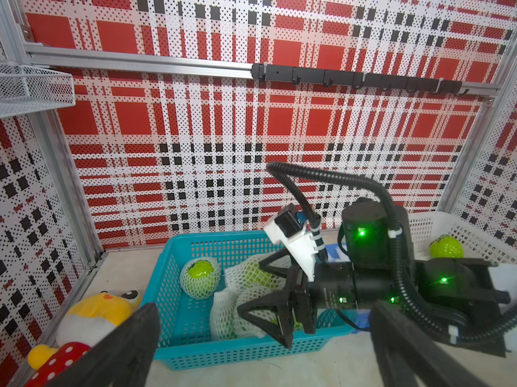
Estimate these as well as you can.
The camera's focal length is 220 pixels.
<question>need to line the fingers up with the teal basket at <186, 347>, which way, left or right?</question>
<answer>It's left for the teal basket at <186, 347>.</answer>
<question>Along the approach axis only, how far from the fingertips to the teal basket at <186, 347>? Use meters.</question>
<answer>Looks like 0.117m.</answer>
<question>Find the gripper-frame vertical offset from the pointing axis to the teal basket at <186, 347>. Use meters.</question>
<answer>It's 0.233m down in the gripper's frame.</answer>
